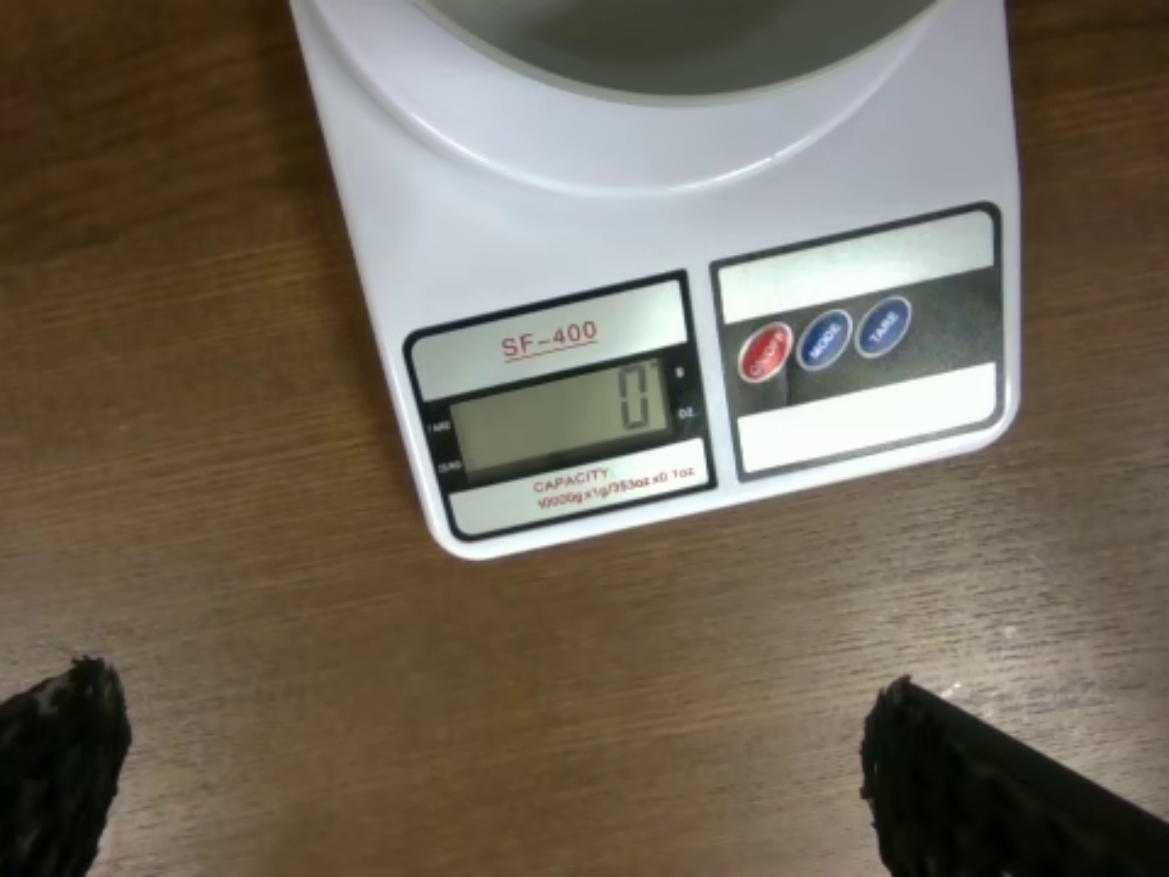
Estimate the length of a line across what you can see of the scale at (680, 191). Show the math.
Actual size ≈ 15.4 cm
Edge pixels: (361, 278), (1016, 278)
Size in pixels = 1016 - 361 = 655 px
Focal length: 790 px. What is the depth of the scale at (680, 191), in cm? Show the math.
Distance = focal length * actual size / size in pixels = 790 * 15.4 / 655 = 18.6 cm
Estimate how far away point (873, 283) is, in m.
0.19
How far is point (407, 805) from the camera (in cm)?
23.6
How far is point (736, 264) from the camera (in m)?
0.18
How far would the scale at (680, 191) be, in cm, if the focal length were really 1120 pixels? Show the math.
Distance = focal length * actual size / size in pixels = 1120 * 15.4 / 655 = 26.3 cm
